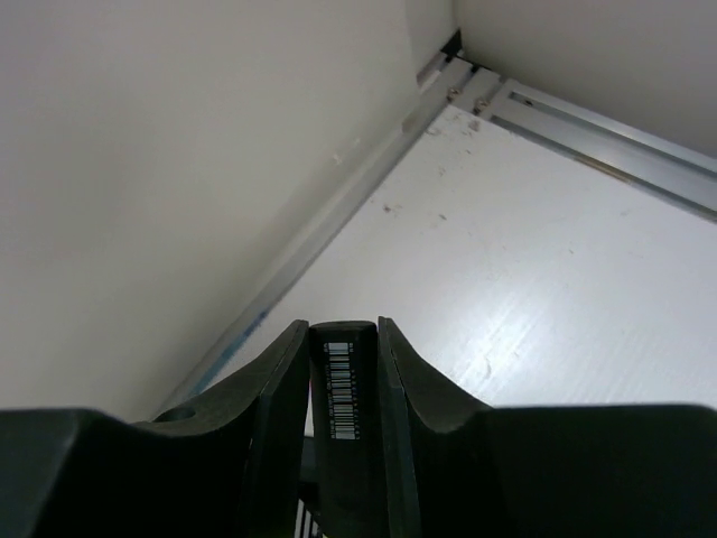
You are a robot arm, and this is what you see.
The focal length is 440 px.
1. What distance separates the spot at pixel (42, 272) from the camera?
Approximately 22 centimeters.
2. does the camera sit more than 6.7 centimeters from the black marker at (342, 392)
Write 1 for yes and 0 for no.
1
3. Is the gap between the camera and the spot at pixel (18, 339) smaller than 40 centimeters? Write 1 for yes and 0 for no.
1
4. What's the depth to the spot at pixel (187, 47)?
Approximately 21 centimeters.
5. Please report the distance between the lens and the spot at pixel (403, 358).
Approximately 11 centimeters.
